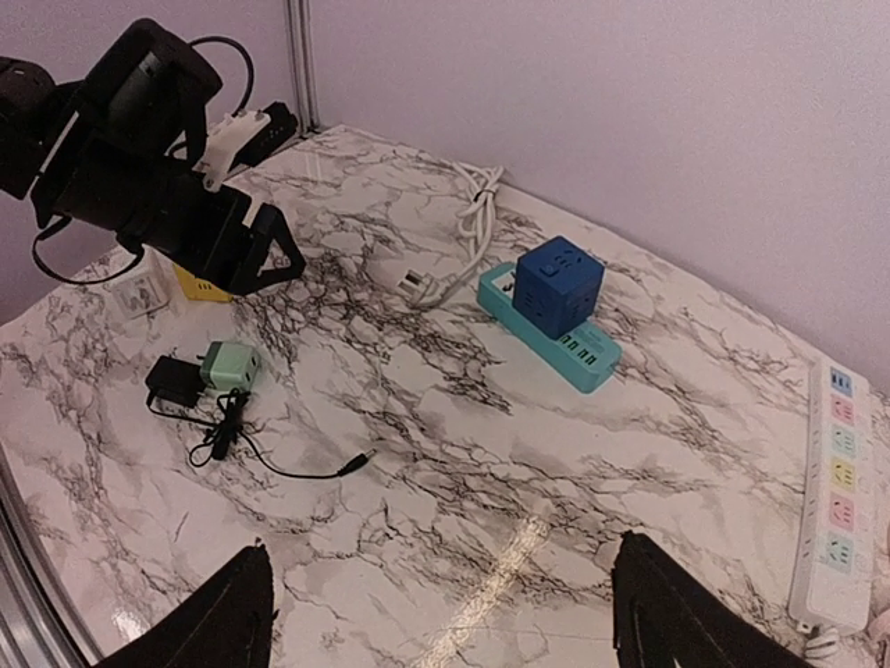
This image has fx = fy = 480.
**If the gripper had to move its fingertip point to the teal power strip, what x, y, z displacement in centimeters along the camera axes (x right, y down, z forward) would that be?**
(13.7, -2.9, 32.6)

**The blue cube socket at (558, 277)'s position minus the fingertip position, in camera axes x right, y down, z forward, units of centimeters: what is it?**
(10.4, -9.6, 30.3)

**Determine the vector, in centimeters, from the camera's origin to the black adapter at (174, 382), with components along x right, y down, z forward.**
(-23.3, 4.6, 38.8)

